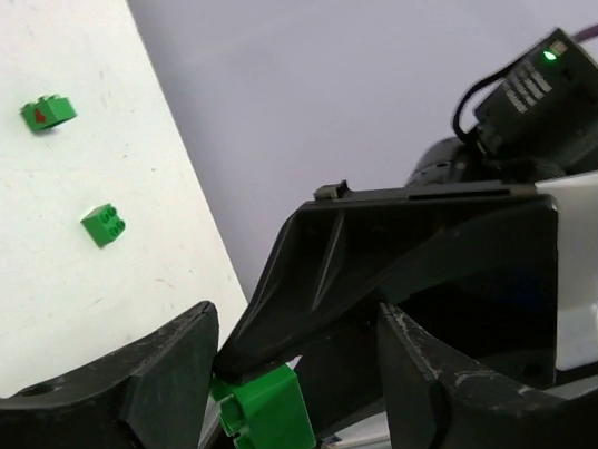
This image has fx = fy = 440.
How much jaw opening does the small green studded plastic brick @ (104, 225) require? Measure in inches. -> roughly 1.3 inches
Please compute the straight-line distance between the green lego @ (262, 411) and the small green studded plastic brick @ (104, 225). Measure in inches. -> roughly 14.8 inches
